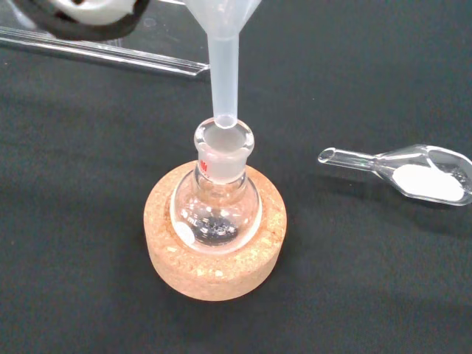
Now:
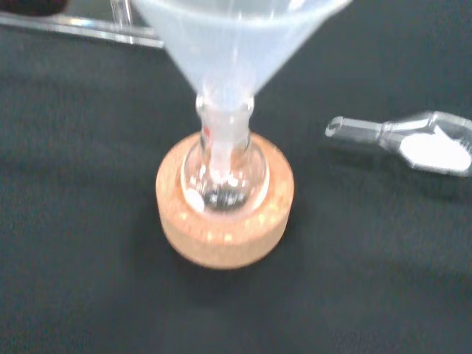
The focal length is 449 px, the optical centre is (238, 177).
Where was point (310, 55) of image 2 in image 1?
[302, 78]
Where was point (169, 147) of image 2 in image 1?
[157, 172]
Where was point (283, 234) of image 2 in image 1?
[275, 265]
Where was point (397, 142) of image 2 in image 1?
[390, 172]
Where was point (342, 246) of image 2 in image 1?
[335, 279]
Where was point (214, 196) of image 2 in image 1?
[205, 230]
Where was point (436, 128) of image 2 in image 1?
[428, 160]
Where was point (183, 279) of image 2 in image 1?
[170, 314]
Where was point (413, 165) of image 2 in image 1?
[406, 194]
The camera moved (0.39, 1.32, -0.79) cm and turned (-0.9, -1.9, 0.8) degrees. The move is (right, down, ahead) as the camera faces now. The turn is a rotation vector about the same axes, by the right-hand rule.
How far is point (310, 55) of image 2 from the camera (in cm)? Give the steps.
Same point in image 1: (302, 78)
Lens distortion: small
With the camera's turn undone = (302, 78) rotated by (0.9, 1.9, -0.8) degrees = (316, 69)
Shift in y = 69 - 55 = 14 px
Pixels from centre = 69 - 177 = -108 px
Depth = (focal length · move down - pixels from centre · move ahead) / shift = (449 · 1.32 - (-108) · (-0.79)) / 14 = (592.68 - 85.32) / 14 = 507.36 / 14 = 36.2 cm
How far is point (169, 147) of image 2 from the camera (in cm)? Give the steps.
Same point in image 1: (157, 172)
Lens distortion: small
With the camera's turn undone = (157, 172) rotated by (0.9, 1.9, -0.8) degrees = (172, 166)
Shift in y = 166 - 147 = 19 px
Pixels from centre = 166 - 177 = -11 px
Depth = (focal length · move down - pixels from centre · move ahead) / shift = (449 · 1.32 - (-11) · (-0.79)) / 19 = (592.68 - 8.69) / 19 = 583.99 / 19 = 30.7 cm
